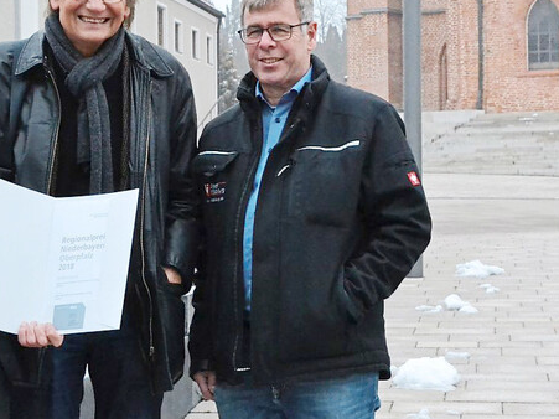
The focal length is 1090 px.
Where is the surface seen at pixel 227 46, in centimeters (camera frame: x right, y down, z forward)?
(-363, -1138, 7560)

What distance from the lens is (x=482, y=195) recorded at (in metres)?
24.2

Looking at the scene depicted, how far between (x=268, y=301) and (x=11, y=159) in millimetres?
819

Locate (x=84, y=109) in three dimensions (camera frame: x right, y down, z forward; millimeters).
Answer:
(-549, -281, 3038)

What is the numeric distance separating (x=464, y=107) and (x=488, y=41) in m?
2.90

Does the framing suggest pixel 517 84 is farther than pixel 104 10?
Yes

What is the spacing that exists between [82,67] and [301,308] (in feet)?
2.97

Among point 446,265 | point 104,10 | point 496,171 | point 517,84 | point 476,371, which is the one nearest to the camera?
point 104,10

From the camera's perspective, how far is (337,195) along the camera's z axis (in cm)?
304

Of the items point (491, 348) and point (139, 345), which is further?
point (491, 348)

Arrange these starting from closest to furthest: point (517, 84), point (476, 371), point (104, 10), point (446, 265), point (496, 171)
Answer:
1. point (104, 10)
2. point (476, 371)
3. point (446, 265)
4. point (496, 171)
5. point (517, 84)

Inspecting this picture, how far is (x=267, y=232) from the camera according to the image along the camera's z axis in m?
3.03

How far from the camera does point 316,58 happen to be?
3.29 m

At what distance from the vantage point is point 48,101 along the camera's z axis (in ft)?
9.90

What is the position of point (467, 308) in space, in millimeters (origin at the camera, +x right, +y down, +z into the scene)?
(1522, 797, 8929)

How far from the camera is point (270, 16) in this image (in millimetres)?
3033

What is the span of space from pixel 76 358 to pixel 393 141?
43.6 inches

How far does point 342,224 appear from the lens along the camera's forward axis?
3054mm

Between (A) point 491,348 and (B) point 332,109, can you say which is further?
(A) point 491,348

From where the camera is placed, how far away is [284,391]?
122 inches

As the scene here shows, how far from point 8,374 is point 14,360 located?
0.15 feet

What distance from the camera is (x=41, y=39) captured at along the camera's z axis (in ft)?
10.1

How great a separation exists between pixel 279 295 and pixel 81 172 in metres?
0.65
